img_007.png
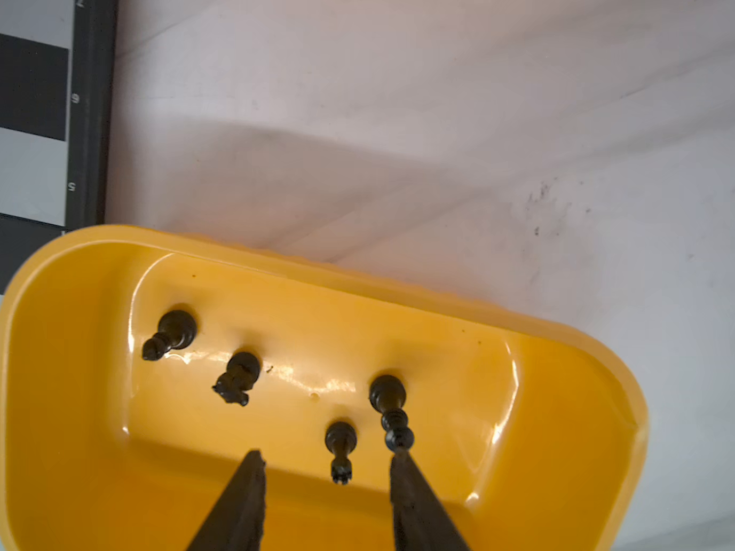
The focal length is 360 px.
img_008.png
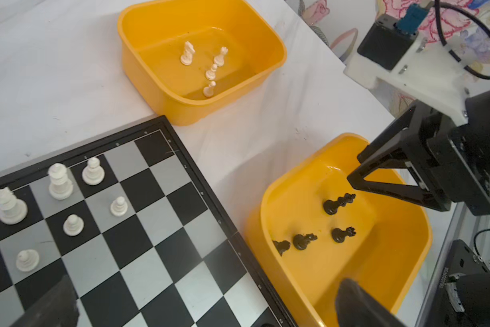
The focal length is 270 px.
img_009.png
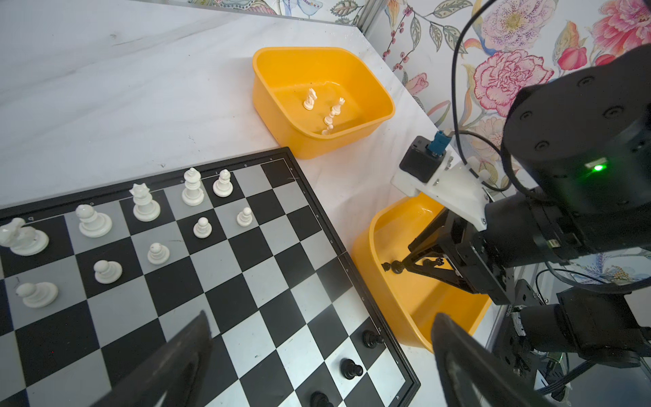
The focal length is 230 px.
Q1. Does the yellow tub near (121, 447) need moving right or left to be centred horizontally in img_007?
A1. Right.

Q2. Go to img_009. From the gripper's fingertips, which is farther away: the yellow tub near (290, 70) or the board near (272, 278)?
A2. The yellow tub.

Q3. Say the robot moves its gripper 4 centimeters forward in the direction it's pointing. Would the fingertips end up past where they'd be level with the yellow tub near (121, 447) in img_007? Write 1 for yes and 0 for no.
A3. 0

